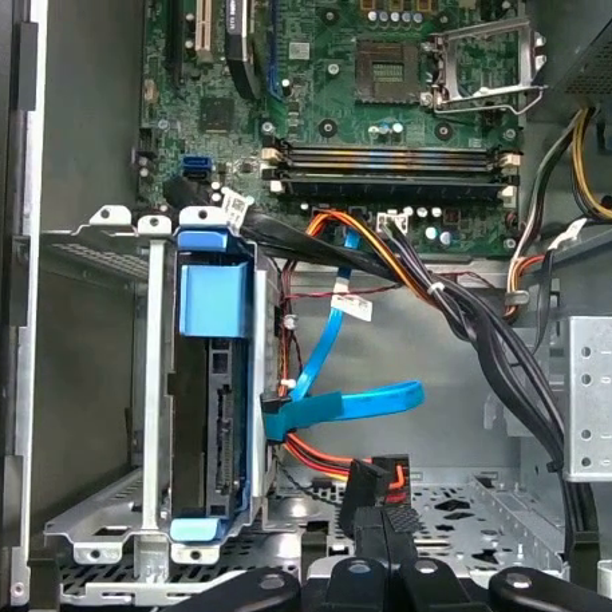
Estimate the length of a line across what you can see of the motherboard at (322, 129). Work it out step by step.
Physical size ≈ 24.1 cm
Endpoints: (141, 129), (520, 129)
Size in pixels = 520 − 141 = 379 px
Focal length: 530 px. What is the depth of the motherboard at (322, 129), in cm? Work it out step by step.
Distance = focal length × physical size / size in pixels = 530 × 24.1 / 379 = 33.7 cm
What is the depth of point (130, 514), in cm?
22.2
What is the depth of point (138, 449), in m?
0.34
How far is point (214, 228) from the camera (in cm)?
19.8
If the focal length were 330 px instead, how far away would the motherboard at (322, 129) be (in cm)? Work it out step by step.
Distance = focal length × physical size / size in pixels = 330 × 24.1 / 379 = 21.0 cm
